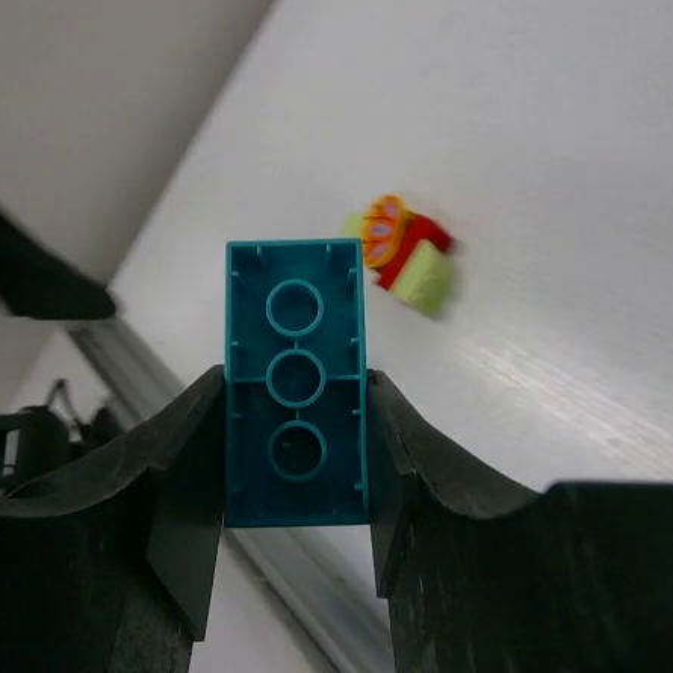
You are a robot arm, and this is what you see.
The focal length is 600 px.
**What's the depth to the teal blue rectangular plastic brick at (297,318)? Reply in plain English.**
Maybe 14 centimeters.

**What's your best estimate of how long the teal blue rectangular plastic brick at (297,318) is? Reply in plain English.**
Best guess, 6 centimeters.

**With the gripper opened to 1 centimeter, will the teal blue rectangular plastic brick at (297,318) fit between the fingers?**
No.

